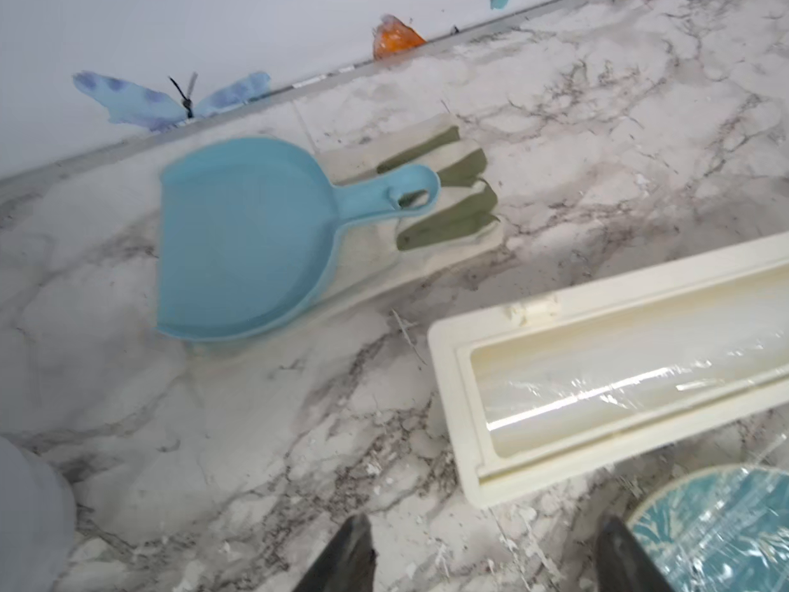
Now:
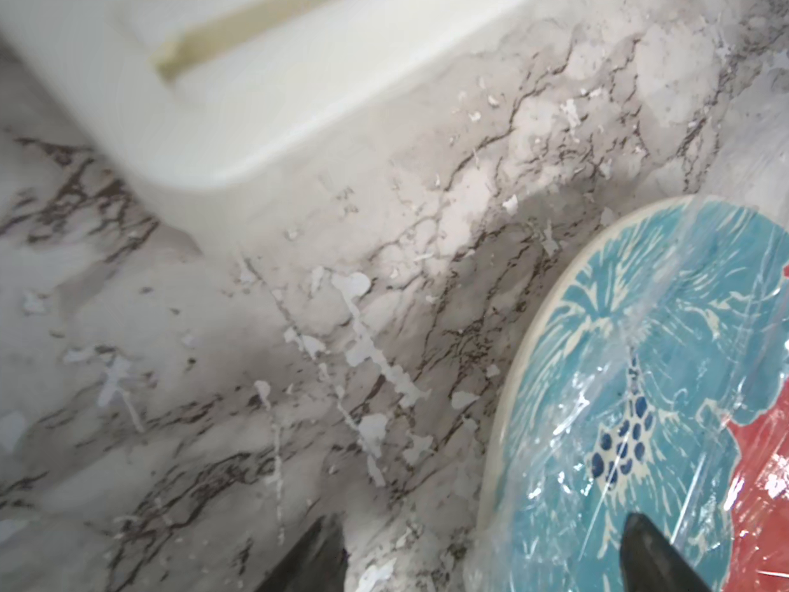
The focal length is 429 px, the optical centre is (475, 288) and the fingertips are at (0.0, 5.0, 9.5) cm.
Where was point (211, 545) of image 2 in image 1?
out of view
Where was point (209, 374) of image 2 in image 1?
[471, 554]
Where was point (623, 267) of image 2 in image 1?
[675, 511]
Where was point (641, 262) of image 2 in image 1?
[688, 510]
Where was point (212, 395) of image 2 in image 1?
[472, 564]
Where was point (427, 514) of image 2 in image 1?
out of view
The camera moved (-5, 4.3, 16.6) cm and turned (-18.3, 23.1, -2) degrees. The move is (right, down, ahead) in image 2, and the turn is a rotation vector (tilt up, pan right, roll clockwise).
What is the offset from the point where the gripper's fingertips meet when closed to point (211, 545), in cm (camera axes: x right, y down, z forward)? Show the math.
Match in image 1: out of view, so can't triangulate
Depth ≈ 10.6 cm
Right of the camera ≈ -6.6 cm
Down from the camera ≈ 5.9 cm
From the fingertips = (right, down, depth) − fingertips = (-6.6, 5.9, 10.6) − (0.0, 5.0, 9.5) = (-6.6, 0.9, 1.1) cm
Would closing now pinch that exact spot? no
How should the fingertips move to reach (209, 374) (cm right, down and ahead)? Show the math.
Match in image 1: (471, 554)
Lens distortion: small
With the camera's turn undone = (471, 554) rotated by (18.3, -23.1, 2) degrees = (292, 401)
Shift in x = 292 − 209 = 83 px
Pixels from centre = 292 − 475 = -183 px
Depth = (focal length × move right − pixels from centre × move ahead) / shift = (429 × (-5) − (-183) × 16.6) / 83 = (-2145 − (-3037.8)) / 83 = 892.8 / 83 = 10.8 cm
Right of the camera ≈ -6.7 cm
Down from the camera ≈ 2.0 cm
From the fingertips = (right, down, depth) − fingertips = (-6.7, 2.0, 10.8) − (0.0, 5.0, 9.5) = (-6.7, -3.0, 1.3) cm
Would closing now pinch that exact spot? no
